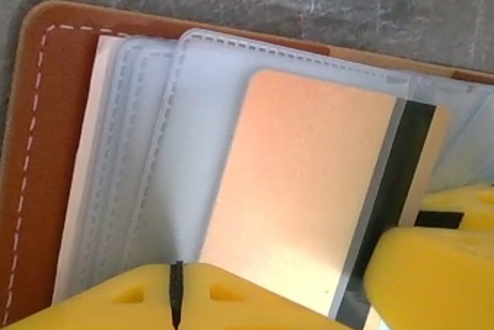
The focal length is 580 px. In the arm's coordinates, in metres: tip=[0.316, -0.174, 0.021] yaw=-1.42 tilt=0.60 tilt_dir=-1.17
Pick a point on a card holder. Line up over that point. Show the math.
Card holder: pixel (37, 168)
Spot straight below the gripper: (140, 260)
Gap right in the picture ≈ -0.018 m
Gap up in the picture ≈ 0.025 m
Picture right, in the arm's axes = (cos(yaw), sin(yaw)) = (cos(-1.42), sin(-1.42)) = (0.150, -0.989)
Picture up, in the arm's axes = (-sin(yaw), cos(yaw)) = (0.989, 0.150)
Move = gap right * picture right + gap up * picture up = -0.018 * (0.150, -0.989) + 0.025 * (0.989, 0.150) = (0.022, 0.022) m
New position = tip + move = (0.316, -0.174) + (0.022, 0.022) = (0.338, -0.152) m
Length of the move = sqrt(0.022^2 + 0.022^2) = 0.031 m
Lined up before moving (within 0.02 m)? 0.031 >= 0.02, so no
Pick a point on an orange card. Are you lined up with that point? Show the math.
Orange card: pixel (299, 183)
Spot straight below the gripper: (140, 260)
Gap right in the picture ≈ 0.027 m
Gap up in the picture ≈ 0.012 m
Picture right, in the arm's axes = (cos(yaw), sin(yaw)) = (cos(-1.42), sin(-1.42)) = (0.150, -0.989)
Picture up, in the arm's axes = (-sin(yaw), cos(yaw)) = (0.989, 0.150)
Move = gap right * picture right + gap up * picture up = 0.027 * (0.150, -0.989) + 0.012 * (0.989, 0.150) = (0.016, -0.025) m
New position = tip + move = (0.316, -0.174) + (0.016, -0.025) = (0.332, -0.199) m
Length of the move = sqrt(0.016^2 + (-0.025)^2) = 0.030 m
Lined up (within 0.02 m)? 0.030 >= 0.02, so no
